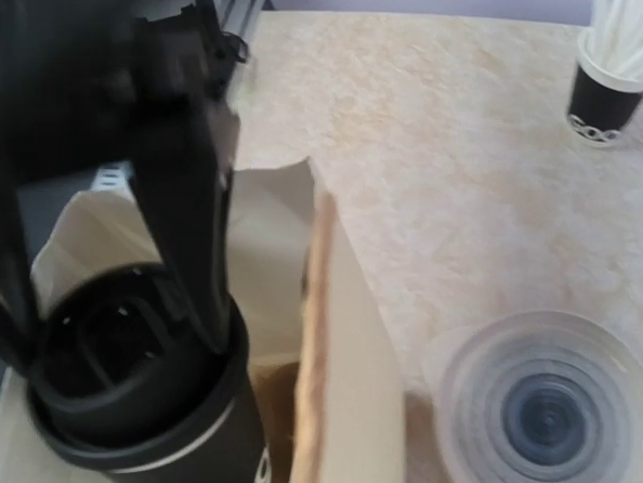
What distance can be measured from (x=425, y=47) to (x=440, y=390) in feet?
1.461

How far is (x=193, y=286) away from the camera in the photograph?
0.163 metres

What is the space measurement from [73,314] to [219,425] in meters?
0.072

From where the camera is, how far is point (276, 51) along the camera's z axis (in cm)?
68.8

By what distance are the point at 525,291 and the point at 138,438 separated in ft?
1.290

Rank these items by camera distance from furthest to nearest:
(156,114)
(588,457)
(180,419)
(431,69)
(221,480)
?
(431,69) → (588,457) → (221,480) → (180,419) → (156,114)

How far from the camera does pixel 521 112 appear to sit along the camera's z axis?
0.601m

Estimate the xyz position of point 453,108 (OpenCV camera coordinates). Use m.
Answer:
(0.149, -0.150, 0.609)

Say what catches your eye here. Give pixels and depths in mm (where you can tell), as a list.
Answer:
- cream paper bag [358,344]
- black paper cup [198,461]: 193 mm
- beige marbled counter [444,127]: 594 mm
- tan cord handle [313,312]

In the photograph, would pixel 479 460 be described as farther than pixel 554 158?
No

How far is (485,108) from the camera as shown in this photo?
0.606 metres

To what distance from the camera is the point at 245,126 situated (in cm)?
61.7

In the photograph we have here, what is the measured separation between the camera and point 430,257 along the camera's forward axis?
0.508 meters

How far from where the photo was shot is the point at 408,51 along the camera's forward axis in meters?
0.670

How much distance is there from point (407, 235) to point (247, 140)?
21.2cm

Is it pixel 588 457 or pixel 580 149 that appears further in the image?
pixel 580 149

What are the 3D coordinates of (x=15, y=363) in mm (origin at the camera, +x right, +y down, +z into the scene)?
(-111, 44, 183)

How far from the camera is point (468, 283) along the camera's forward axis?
49.0 centimetres
